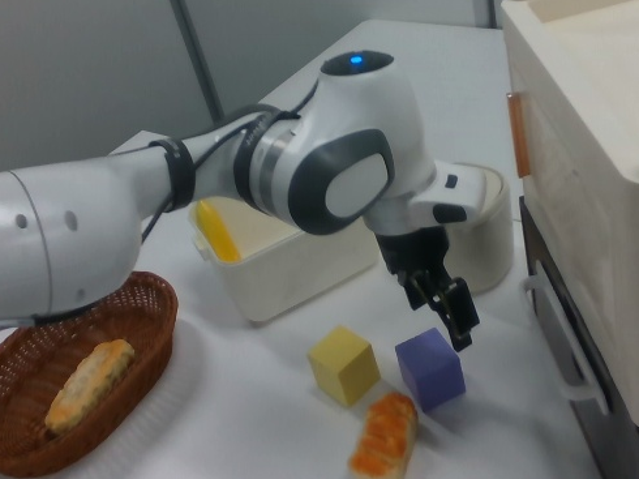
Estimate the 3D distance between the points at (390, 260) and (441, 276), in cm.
5.6
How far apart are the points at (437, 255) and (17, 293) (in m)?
0.43
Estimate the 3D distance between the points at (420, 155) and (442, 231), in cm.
9.9
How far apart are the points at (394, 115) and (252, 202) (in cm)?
15.8
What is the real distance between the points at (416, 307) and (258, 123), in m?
0.33
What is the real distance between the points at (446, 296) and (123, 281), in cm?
34.5
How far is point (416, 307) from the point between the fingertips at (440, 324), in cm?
4.3
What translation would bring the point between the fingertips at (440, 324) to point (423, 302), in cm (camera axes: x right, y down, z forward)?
-1.6, -2.0, 3.6
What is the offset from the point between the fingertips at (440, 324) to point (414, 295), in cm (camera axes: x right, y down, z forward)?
-2.8, -2.9, 2.5
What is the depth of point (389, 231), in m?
0.79
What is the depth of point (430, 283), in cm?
83.0
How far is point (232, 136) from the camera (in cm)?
75.5
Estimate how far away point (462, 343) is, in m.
0.86
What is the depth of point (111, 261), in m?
0.57
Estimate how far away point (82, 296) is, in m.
0.57
